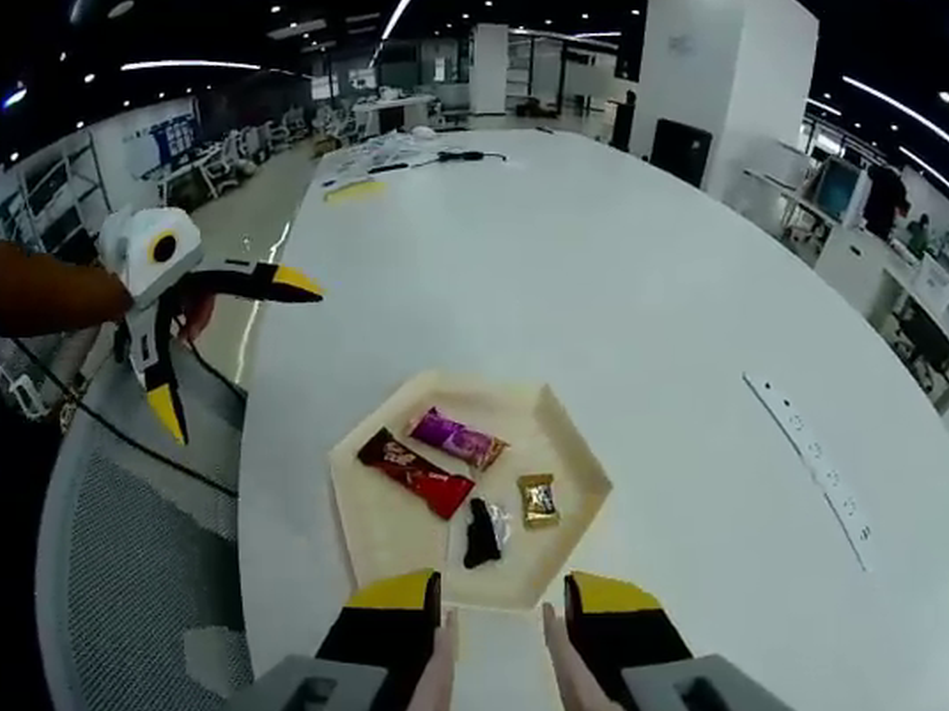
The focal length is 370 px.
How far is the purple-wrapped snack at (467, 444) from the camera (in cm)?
32.2
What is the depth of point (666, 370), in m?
0.40
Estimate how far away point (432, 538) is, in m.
0.27
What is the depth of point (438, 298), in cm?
46.5
